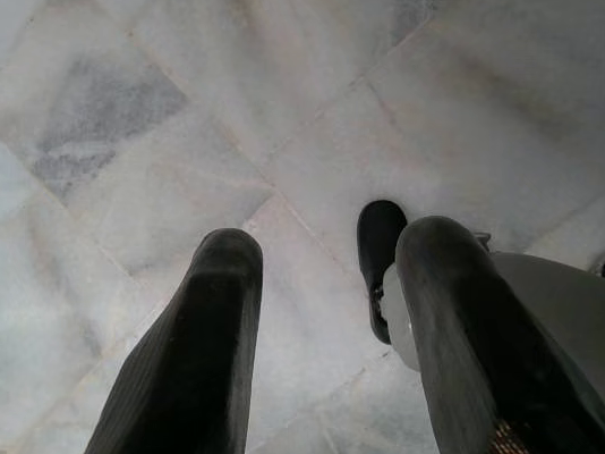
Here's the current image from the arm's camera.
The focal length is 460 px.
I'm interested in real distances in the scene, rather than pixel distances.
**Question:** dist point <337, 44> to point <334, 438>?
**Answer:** ~551 millimetres.

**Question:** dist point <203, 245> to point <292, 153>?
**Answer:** ~549 millimetres.

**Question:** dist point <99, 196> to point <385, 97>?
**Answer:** ~431 millimetres.

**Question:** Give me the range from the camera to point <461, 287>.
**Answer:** ~76 millimetres.

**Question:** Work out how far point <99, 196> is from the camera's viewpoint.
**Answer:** ~669 millimetres.

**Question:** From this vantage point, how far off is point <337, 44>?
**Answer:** ~620 millimetres.

